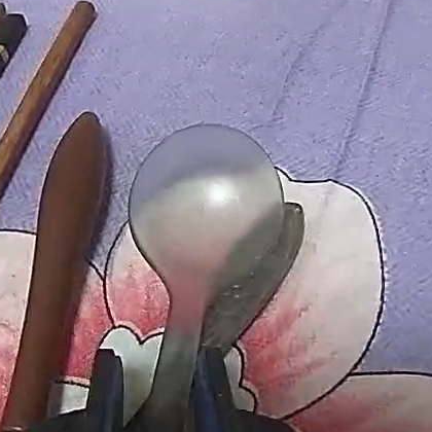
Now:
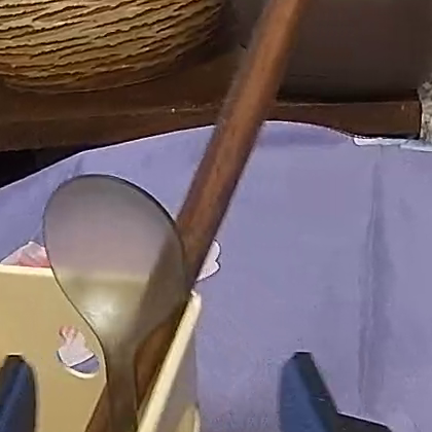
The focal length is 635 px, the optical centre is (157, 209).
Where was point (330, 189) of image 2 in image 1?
out of view
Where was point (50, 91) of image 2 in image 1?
out of view
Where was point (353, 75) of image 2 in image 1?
out of view
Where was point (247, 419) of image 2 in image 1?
out of view
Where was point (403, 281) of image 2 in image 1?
out of view
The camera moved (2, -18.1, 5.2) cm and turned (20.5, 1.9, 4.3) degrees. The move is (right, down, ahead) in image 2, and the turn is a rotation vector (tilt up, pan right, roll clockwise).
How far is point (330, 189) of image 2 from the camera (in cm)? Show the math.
Same point in image 1: out of view, so can't triangulate
Depth by eye ≈ 46.2 cm
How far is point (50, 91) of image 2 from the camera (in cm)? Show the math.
Same point in image 1: out of view, so can't triangulate
Depth by eye ≈ 76.6 cm
